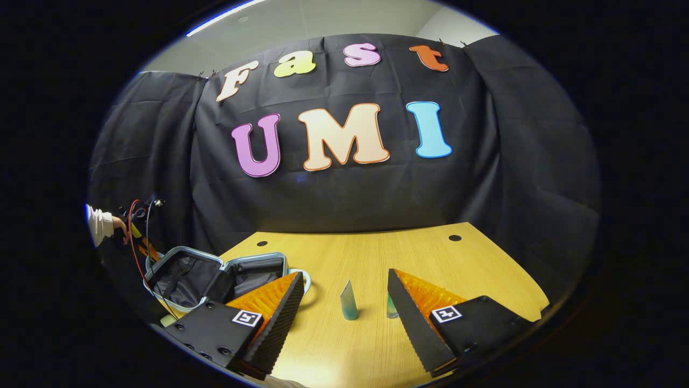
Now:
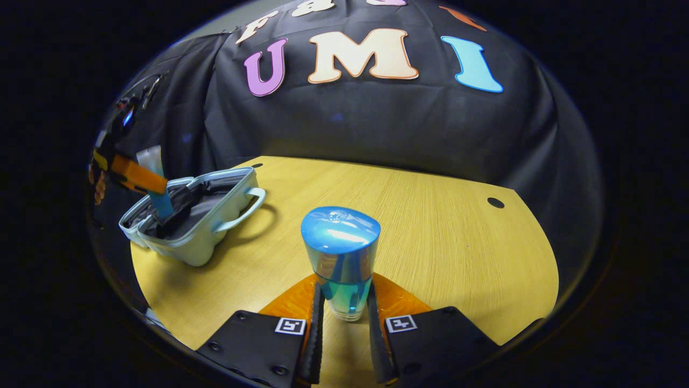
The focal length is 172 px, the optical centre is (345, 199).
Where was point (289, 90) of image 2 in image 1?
[284, 174]
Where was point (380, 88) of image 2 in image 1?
[362, 172]
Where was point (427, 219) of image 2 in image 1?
[415, 264]
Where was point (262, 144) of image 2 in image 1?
[258, 222]
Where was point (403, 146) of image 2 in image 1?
[382, 215]
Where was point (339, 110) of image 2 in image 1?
[330, 193]
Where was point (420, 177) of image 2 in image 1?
[399, 235]
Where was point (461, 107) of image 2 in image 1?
[421, 177]
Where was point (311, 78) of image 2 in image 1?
[306, 166]
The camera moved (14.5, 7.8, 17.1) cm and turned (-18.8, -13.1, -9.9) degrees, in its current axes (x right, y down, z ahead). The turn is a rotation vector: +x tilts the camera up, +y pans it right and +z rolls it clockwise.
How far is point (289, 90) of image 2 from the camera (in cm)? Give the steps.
Same point in image 1: (284, 174)
Lens distortion: too large to triangulate
Depth ≈ 50.3 cm
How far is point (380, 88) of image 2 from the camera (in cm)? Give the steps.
Same point in image 1: (362, 172)
Lens distortion: too large to triangulate
Depth ≈ 41.8 cm
